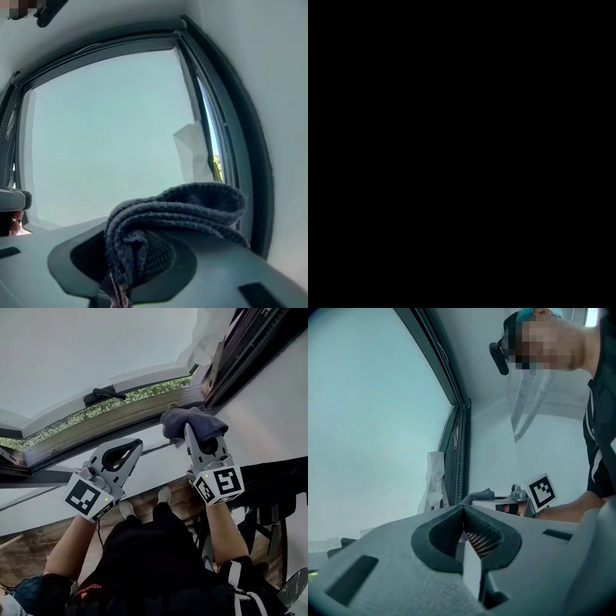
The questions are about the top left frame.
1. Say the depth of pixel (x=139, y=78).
40.1 cm
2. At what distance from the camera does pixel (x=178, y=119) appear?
38.8 cm
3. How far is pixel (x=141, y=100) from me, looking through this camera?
39.1 cm
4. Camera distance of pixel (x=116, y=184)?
35.4 cm
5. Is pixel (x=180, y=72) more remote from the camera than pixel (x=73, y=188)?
yes
